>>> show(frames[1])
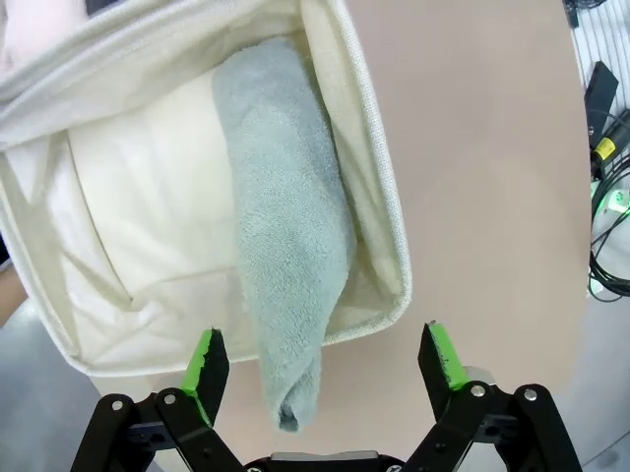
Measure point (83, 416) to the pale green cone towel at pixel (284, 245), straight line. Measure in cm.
214.1 centimeters
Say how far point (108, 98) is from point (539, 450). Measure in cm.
29.2 centimeters
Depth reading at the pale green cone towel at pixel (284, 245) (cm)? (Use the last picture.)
17.8 centimeters
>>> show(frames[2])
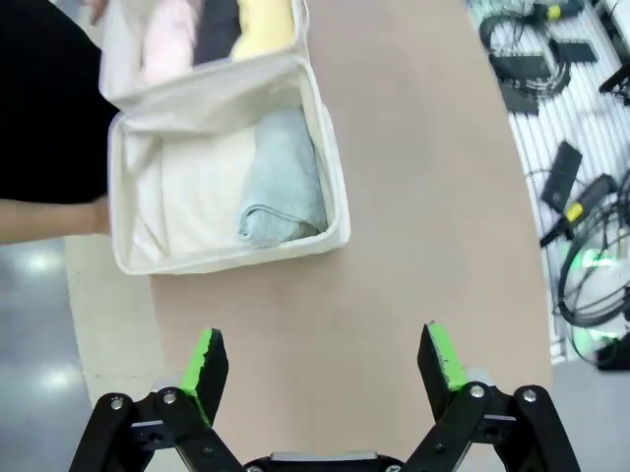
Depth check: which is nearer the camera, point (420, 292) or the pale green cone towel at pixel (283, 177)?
the pale green cone towel at pixel (283, 177)
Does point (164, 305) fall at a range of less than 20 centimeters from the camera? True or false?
false
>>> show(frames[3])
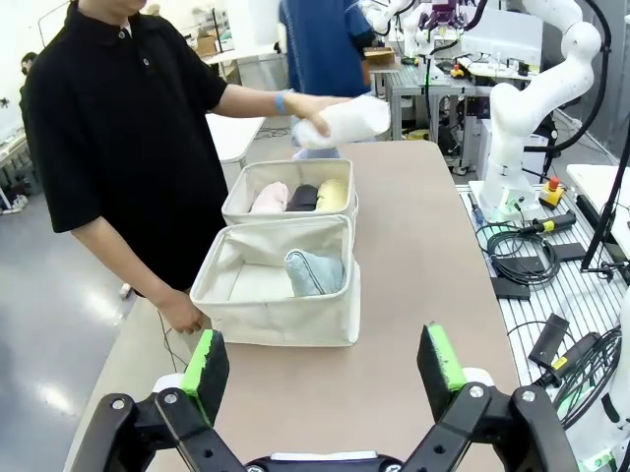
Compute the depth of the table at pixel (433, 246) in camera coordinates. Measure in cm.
78.6 centimeters
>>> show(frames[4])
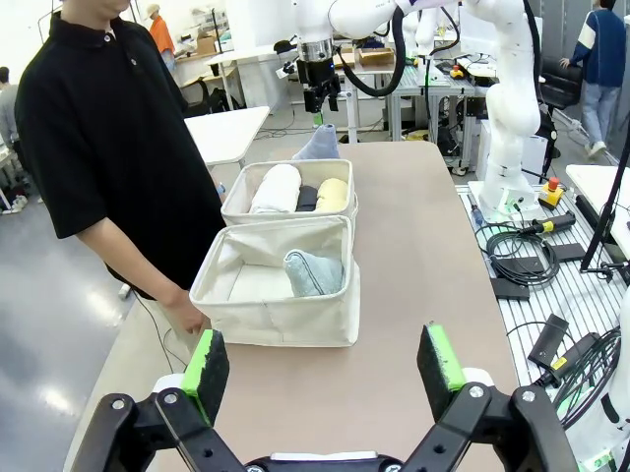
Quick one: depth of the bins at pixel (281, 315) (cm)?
57.4 centimeters
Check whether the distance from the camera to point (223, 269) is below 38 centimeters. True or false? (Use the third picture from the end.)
false
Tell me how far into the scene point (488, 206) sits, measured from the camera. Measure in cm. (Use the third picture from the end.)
47.5 centimeters
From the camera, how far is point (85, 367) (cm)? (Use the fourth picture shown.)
164.2 centimeters
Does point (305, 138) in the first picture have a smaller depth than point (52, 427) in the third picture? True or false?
true
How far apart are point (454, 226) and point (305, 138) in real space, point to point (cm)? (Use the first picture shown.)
20.2 centimeters
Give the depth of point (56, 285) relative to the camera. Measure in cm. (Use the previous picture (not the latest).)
221.8 centimeters
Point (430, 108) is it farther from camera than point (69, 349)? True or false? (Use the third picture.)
true
